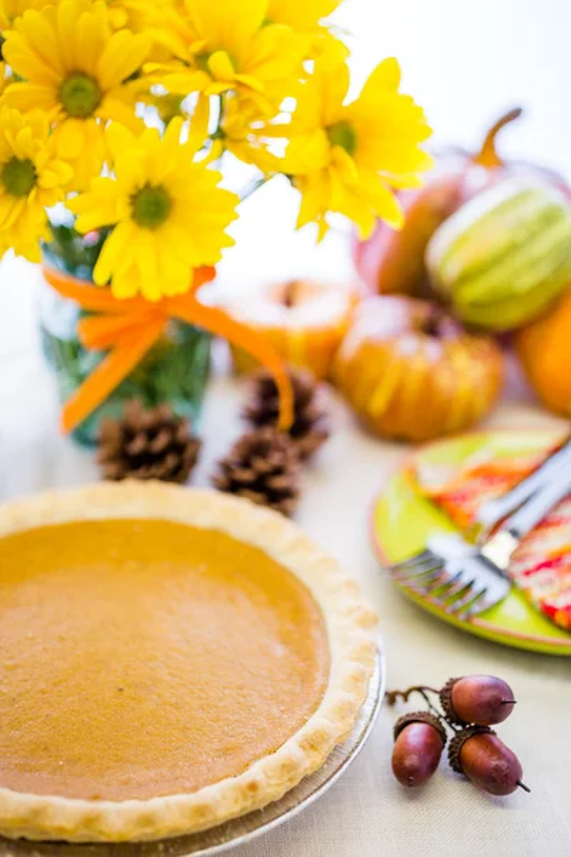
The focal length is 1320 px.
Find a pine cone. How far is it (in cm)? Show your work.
Location: (147, 446)
Edge pixels: (99, 443), (199, 447)
Apparent span = √((199 - 99)² + (447 - 443)²) = 100 px
Actual span ≈ 5.1 cm
Distance = focal length · actual span / apparent span = 1320 · 5.1 / 100 = 67.3 cm
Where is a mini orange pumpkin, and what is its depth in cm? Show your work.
Location: (416, 370)
Edge pixels: (341, 346), (497, 396)
Apparent span = √((497 - 341)² + (396 - 346)²) = 164 px
Actual span ≈ 9.3 cm
Distance = focal length · actual span / apparent span = 1320 · 9.3 / 164 = 74.9 cm
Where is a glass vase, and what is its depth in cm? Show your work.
Location: (152, 373)
Edge pixels: (40, 307), (200, 404)
Apparent span = √((200 - 40)² + (404 - 307)²) = 187 px
Actual span ≈ 9.9 cm
Distance = focal length · actual span / apparent span = 1320 · 9.9 / 187 = 69.9 cm
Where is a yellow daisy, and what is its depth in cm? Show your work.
Location: (156, 213)
Edge pixels: (153, 299), (157, 132)
Apparent span = √((157 - 153)² + (299 - 132)²) = 167 px
Actual span ≈ 6.8 cm
Distance = focal length · actual span / apparent span = 1320 · 6.8 / 167 = 53.7 cm
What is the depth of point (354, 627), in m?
0.561
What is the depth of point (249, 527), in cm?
61.6
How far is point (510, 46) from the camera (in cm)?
94.1
